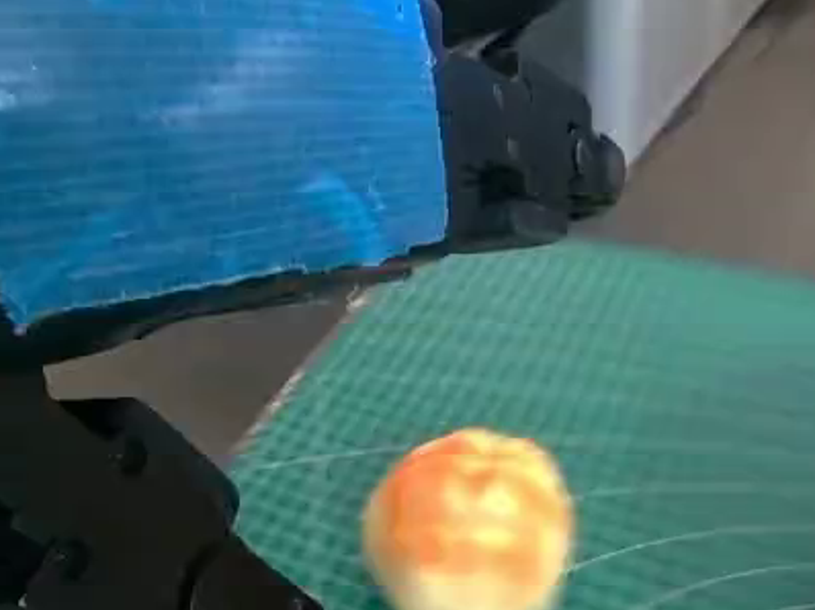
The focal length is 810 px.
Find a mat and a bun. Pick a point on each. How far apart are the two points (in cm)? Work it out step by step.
Mat: at (717, 490), depth ≈ 32.1 cm
Bun: at (472, 533), depth ≈ 26.3 cm
Gap across the image ≈ 10.0 cm
Depth gap = 32.1 - 26.3 = 5.8 cm
Straight-line distance = sqrt(gap across the image^2 + depth gap^2) = sqrt(10.0^2 + 5.8^2) = 11.6 cm
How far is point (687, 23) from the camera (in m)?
1.618
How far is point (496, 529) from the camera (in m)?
0.264
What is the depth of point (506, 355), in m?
0.387
